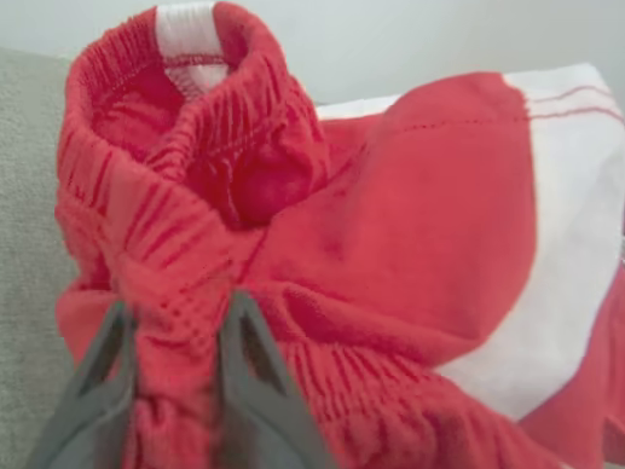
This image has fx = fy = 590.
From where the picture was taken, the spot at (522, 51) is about 28 inches away.
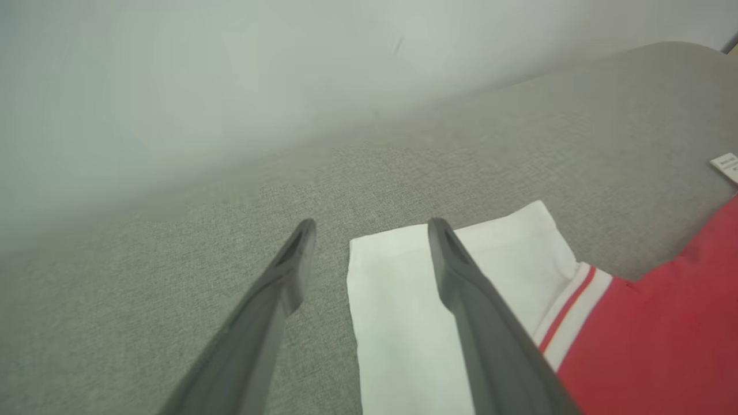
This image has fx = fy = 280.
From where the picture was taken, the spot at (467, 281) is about 3 inches away.
